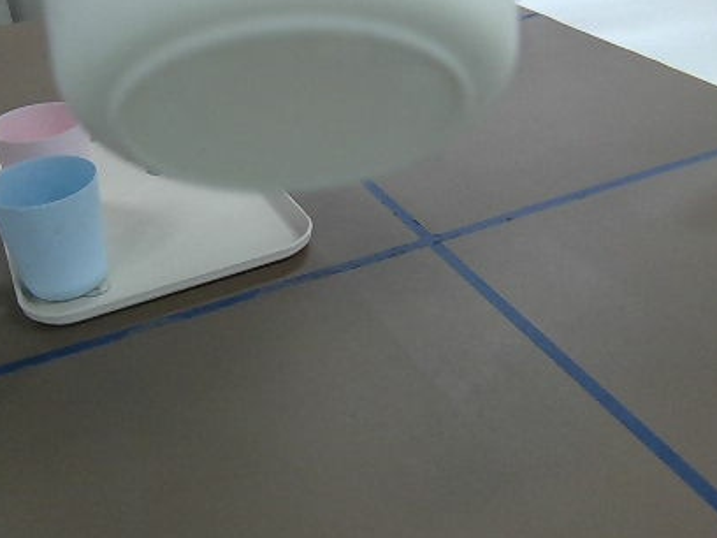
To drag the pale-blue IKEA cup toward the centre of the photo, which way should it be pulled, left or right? right
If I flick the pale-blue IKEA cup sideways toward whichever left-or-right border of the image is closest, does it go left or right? left
